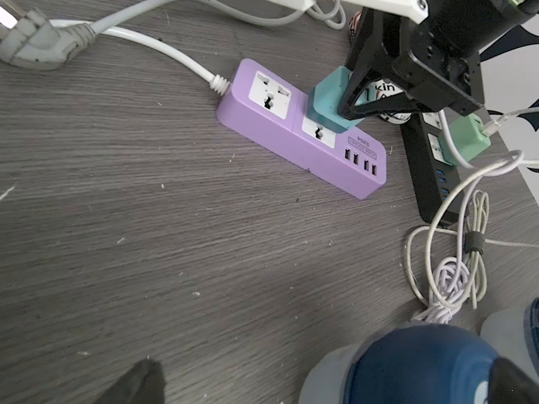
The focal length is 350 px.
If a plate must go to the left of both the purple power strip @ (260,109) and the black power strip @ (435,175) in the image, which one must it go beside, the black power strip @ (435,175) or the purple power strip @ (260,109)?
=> The purple power strip
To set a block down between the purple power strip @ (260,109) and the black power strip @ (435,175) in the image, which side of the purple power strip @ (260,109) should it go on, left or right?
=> Right
